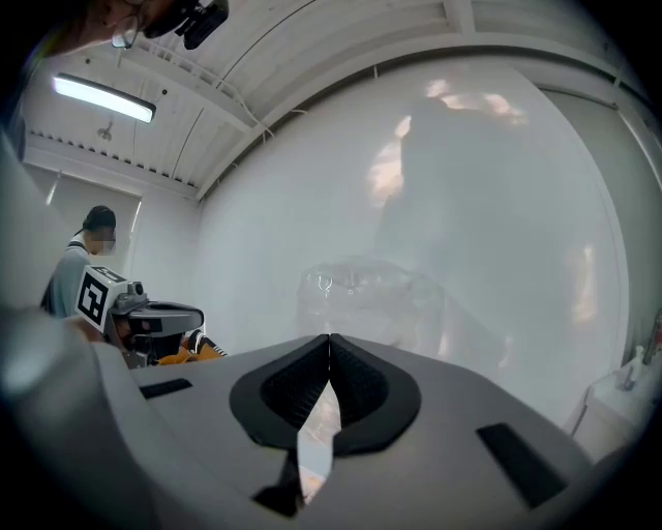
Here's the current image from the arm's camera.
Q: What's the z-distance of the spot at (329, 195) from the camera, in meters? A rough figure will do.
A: 0.74 m
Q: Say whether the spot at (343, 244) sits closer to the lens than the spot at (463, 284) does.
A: no
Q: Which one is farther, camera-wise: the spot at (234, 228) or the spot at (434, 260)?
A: the spot at (234, 228)
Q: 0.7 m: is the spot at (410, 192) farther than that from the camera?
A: no
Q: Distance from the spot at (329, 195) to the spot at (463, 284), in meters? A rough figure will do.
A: 0.67 m
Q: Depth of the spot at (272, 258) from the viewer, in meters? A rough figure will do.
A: 0.89 m
